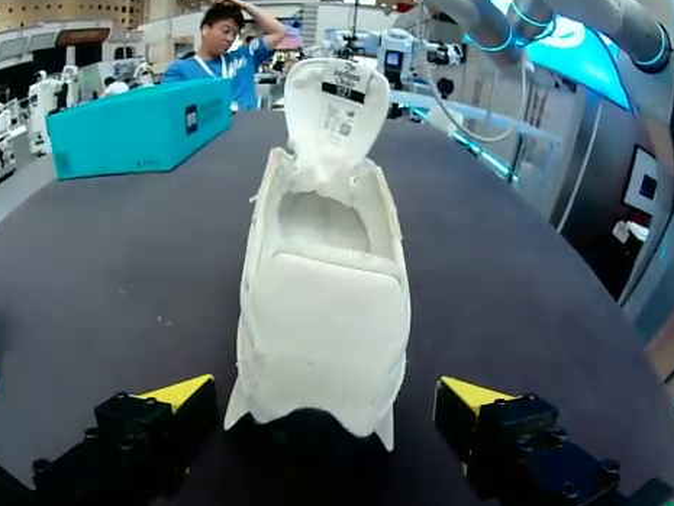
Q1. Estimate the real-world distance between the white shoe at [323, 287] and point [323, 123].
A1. 15.8 centimeters.

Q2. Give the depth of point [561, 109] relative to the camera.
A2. 242.1 centimeters.

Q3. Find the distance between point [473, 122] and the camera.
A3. 378.8 centimeters.

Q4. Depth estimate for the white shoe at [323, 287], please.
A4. 8.1 centimeters.

